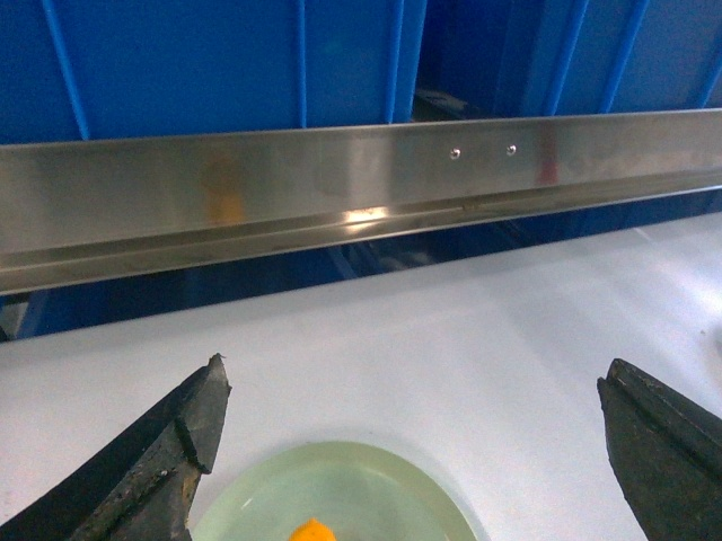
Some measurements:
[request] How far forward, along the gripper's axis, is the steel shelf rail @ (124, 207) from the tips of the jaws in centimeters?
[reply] around 21.0 centimeters
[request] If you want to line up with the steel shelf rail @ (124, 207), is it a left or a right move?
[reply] left
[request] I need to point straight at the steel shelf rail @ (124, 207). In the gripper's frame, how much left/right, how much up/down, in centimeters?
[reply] left 16.8 centimeters, then down 4.1 centimeters
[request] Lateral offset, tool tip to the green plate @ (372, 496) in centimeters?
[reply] left 0.4 centimeters
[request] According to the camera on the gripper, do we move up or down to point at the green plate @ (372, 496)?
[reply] down
